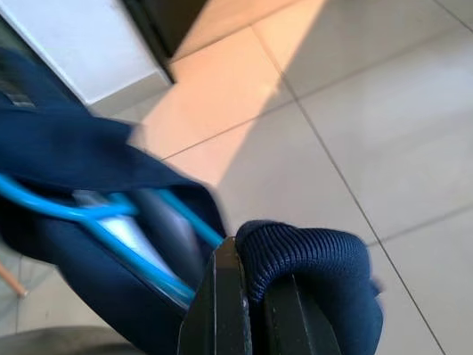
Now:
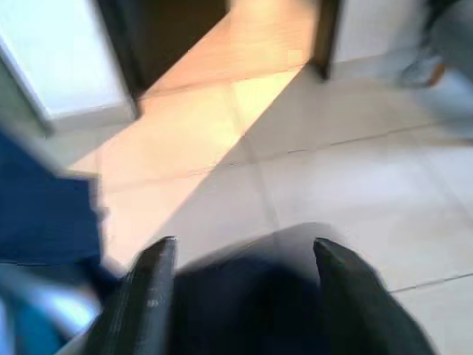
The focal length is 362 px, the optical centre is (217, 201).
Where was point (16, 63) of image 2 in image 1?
[47, 57]
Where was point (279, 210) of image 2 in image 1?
[333, 144]
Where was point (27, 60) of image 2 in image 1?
[55, 51]
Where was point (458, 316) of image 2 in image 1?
out of view
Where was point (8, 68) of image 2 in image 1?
[41, 63]
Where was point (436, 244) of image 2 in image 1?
out of view
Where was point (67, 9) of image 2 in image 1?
out of view
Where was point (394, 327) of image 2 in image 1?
on the gripper
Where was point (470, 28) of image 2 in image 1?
out of view
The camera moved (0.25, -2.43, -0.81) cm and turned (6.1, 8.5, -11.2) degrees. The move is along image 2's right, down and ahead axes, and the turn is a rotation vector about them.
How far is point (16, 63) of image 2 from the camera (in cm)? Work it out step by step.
Same point in image 1: (47, 57)
Lens distortion: small
Without the rotation = (47, 57) rotated by (-6.1, -8.5, 11.2) degrees = (15, 54)
Disparity in y = 54 - 63 = -9 px, too small to triangulate
Estimated depth ≈ 106.4 cm
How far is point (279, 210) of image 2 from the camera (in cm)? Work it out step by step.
Same point in image 1: (333, 144)
Lens distortion: small
Without the rotation = (333, 144) rotated by (-6.1, -8.5, 11.2) degrees = (280, 202)
Disparity in y = 202 - 210 = -8 px, too small to triangulate
Estimated depth ≈ 103.4 cm
